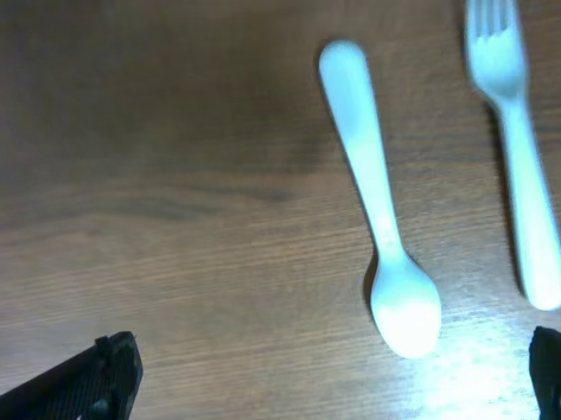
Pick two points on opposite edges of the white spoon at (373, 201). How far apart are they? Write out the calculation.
Physical span ≈ 15.8 cm
Edges: (326, 48), (421, 356)
Apparent span = √((421 − 326)² + (356 − 48)²) = 322 px
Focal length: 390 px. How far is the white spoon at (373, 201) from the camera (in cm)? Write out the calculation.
Distance from the camera = focal length × physical span ÷ apparent span = 390 × 15.8 ÷ 322 = 19.1 cm
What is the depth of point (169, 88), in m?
0.187
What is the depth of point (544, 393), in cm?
8.7
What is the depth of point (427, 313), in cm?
18.7
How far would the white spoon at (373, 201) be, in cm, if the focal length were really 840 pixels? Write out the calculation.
Distance from the camera = focal length × physical span ÷ apparent span = 840 × 15.8 ÷ 322 = 41.2 cm
